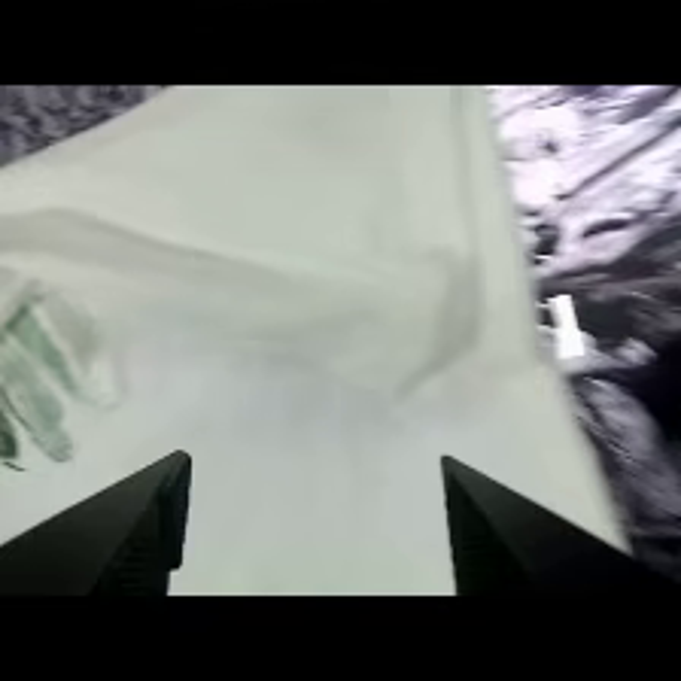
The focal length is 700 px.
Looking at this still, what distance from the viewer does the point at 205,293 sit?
0.384 m

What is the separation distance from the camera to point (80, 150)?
0.395m

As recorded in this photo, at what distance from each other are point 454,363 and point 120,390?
227 mm

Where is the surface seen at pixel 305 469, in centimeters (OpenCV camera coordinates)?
(0.5, 5.1, 38.5)

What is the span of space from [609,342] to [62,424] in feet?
1.175

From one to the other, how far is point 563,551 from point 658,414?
0.191 metres

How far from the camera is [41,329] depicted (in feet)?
1.524

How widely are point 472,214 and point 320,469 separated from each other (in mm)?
160

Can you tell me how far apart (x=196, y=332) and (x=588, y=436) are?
0.704 ft

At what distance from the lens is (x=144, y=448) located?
0.451 m

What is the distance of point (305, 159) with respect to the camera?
0.321 m

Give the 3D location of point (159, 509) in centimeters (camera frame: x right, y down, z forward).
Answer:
(-2.8, 2.7, 14.2)

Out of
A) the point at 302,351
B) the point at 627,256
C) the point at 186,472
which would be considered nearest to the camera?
the point at 186,472

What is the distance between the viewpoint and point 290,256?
0.345 metres

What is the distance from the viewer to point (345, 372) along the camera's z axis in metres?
0.349

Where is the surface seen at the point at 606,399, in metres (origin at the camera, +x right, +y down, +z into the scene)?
(0.125, 0.009, 0.282)

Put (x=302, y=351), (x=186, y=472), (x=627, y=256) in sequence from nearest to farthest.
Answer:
(x=186, y=472) < (x=627, y=256) < (x=302, y=351)

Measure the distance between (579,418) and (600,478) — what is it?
0.093 feet

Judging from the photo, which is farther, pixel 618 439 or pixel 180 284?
pixel 180 284

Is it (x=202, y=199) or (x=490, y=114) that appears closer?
(x=490, y=114)

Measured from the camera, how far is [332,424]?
364mm

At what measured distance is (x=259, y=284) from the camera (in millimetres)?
361

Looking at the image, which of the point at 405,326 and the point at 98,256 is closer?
the point at 405,326
